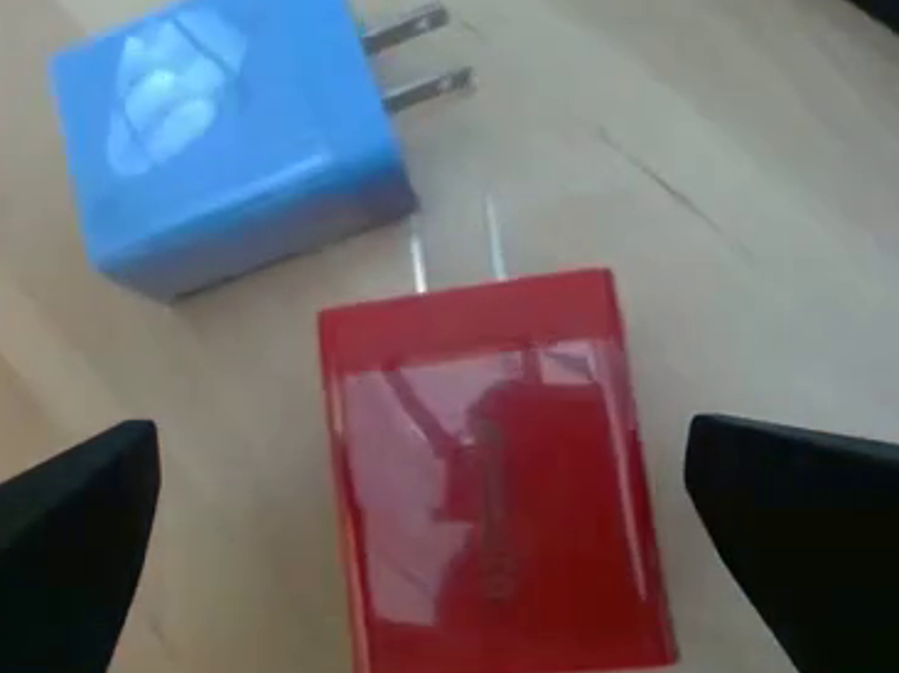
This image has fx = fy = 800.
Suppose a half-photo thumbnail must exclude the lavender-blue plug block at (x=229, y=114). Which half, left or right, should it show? Right
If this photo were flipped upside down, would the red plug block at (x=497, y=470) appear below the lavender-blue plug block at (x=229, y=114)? No
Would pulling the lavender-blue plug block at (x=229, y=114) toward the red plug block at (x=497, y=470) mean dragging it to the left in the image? No
